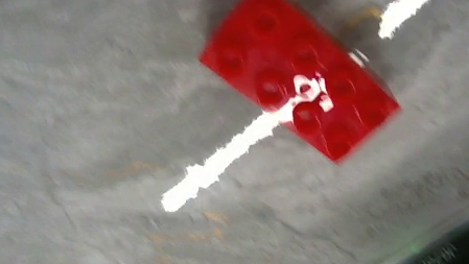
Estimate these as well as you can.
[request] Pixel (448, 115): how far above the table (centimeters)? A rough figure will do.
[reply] 0
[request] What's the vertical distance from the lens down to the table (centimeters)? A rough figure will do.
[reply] 14
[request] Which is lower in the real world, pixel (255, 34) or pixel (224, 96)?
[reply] pixel (224, 96)
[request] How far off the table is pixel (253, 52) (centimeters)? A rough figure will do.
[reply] 2
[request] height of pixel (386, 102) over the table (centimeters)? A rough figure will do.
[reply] 2
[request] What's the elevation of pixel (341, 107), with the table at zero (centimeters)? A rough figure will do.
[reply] 2
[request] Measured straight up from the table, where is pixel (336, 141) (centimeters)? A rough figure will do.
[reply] 2
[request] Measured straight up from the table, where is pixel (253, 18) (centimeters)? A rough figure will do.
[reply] 2
